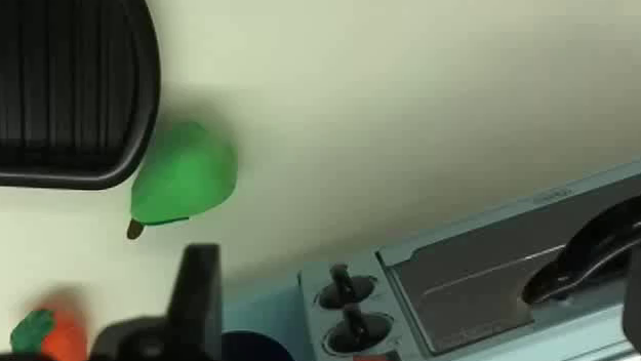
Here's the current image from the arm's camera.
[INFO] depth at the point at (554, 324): 38 cm
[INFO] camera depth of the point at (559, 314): 38 cm
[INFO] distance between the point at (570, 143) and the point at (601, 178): 4 cm
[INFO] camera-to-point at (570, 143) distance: 56 cm
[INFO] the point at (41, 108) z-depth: 51 cm
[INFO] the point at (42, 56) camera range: 50 cm
